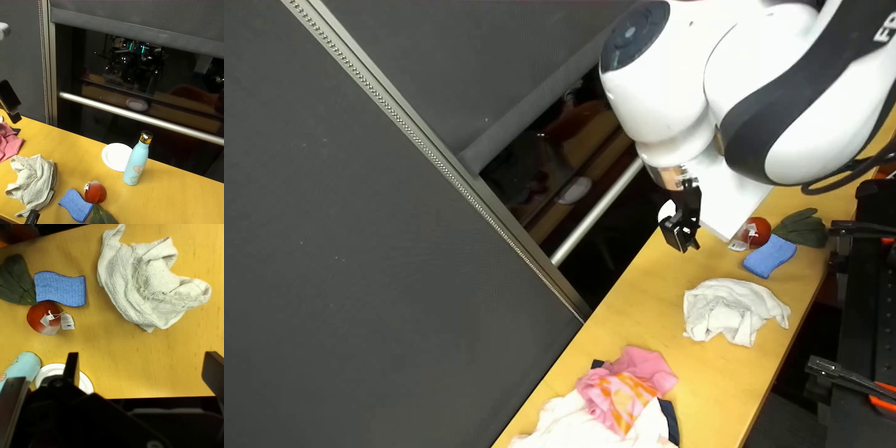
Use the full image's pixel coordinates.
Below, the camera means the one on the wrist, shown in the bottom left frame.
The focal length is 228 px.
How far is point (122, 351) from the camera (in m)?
0.575
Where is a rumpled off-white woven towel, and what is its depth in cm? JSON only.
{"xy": [148, 286], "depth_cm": 41.1}
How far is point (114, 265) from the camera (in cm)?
42.3
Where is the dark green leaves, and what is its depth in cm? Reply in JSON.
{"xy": [13, 281], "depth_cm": 51.4}
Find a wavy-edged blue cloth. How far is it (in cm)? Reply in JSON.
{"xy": [60, 289], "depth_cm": 50.1}
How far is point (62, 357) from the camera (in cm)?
62.5
